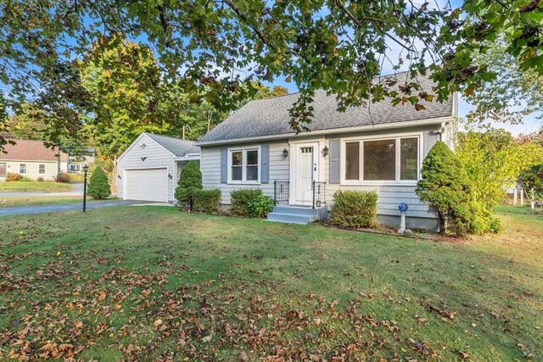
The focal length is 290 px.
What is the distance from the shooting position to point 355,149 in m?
9.02

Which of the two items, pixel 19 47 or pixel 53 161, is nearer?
pixel 19 47

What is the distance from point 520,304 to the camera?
3.31 meters

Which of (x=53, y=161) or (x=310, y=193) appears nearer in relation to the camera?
(x=310, y=193)

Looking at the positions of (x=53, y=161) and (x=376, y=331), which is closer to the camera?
(x=376, y=331)

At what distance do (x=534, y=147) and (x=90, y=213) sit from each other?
16096 millimetres

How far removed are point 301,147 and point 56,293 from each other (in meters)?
7.78

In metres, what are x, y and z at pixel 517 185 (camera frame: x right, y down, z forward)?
(12.78, 0.22, 14.97)

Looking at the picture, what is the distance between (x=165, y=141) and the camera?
703 inches

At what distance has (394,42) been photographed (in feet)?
10.5

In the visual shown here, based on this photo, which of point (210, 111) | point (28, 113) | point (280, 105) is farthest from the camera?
point (210, 111)

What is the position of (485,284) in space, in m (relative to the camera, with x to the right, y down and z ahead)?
(2.90, 1.40, 3.91)

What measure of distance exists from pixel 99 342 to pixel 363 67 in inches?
152

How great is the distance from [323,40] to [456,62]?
1305 mm

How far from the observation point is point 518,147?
7.95 meters

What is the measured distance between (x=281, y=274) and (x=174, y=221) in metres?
5.74

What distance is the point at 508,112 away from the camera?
17.2 meters

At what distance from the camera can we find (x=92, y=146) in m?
31.8

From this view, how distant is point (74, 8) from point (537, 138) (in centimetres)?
2474

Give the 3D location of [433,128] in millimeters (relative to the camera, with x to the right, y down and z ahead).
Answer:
(4339, -1405, 7711)

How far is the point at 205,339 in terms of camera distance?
2596mm

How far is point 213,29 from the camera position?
3.38 m

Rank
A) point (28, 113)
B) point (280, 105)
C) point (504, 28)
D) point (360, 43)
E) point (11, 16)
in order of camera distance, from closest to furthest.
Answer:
point (504, 28)
point (360, 43)
point (11, 16)
point (28, 113)
point (280, 105)
